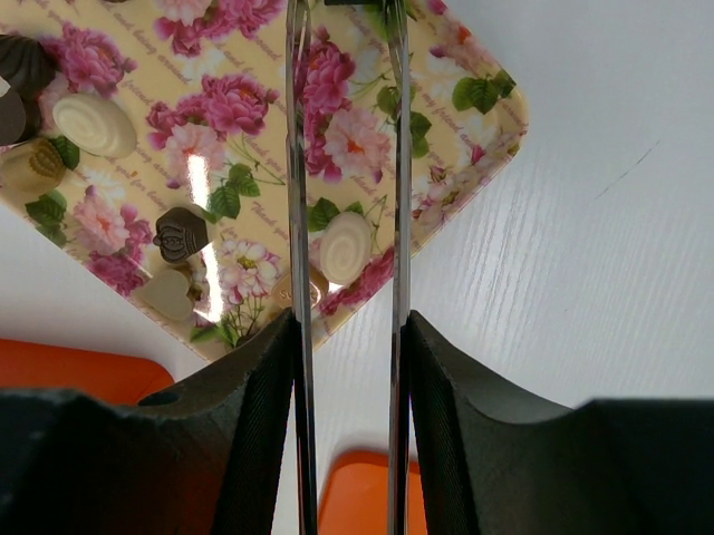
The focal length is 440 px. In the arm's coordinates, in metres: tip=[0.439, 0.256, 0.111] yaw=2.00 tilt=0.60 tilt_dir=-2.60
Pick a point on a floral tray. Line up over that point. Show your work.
Floral tray: pixel (194, 67)
Where the gripper would land: (364, 260)
Offset right in the picture: about -0.082 m
Offset up in the picture: about 0.092 m
Picture right, in the arm's axes = (cos(yaw), sin(yaw)) = (cos(2.00), sin(2.00)) = (-0.416, 0.909)
Picture up, in the arm's axes = (-sin(yaw), cos(yaw)) = (-0.909, -0.416)
Move = offset right * picture right + offset up * picture up = -0.082 * (-0.416, 0.909) + 0.092 * (-0.909, -0.416) = (-0.050, -0.113) m
Target = tip + move = (0.439, 0.256) + (-0.050, -0.113) = (0.389, 0.143) m
Length of the move = sqrt((-0.050)^2 + (-0.113)^2) = 0.124 m
Lined up before moving (within 0.02 m)? 0.124 >= 0.02, so no
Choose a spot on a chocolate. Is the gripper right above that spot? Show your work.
Chocolate: pixel (182, 231)
Where the gripper would land: (364, 260)
Offset right in the picture: about -0.093 m
Offset up in the picture: about 0.014 m
Picture right, in the arm's axes = (cos(yaw), sin(yaw)) = (cos(2.00), sin(2.00)) = (-0.416, 0.909)
Picture up, in the arm's axes = (-sin(yaw), cos(yaw)) = (-0.909, -0.416)
Move = offset right * picture right + offset up * picture up = -0.093 * (-0.416, 0.909) + 0.014 * (-0.909, -0.416) = (0.026, -0.090) m
Target = tip + move = (0.439, 0.256) + (0.026, -0.090) = (0.465, 0.166) m
Length of the move = sqrt(0.026^2 + (-0.090)^2) = 0.094 m
Lined up (within 0.02 m)? 0.094 >= 0.02, so no
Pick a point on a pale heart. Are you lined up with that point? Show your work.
Pale heart: pixel (164, 292)
Where the gripper would land: (364, 260)
Offset right in the picture: about -0.108 m
Offset up in the picture: about -0.021 m
Picture right, in the arm's axes = (cos(yaw), sin(yaw)) = (cos(2.00), sin(2.00)) = (-0.416, 0.909)
Picture up, in the arm's axes = (-sin(yaw), cos(yaw)) = (-0.909, -0.416)
Move = offset right * picture right + offset up * picture up = -0.108 * (-0.416, 0.909) + (-0.021) * (-0.909, -0.416) = (0.064, -0.089) m
Target = tip + move = (0.439, 0.256) + (0.064, -0.089) = (0.503, 0.167) m
Length of the move = sqrt(0.064^2 + (-0.089)^2) = 0.110 m
Lined up (within 0.02 m)? 0.110 >= 0.02, so no
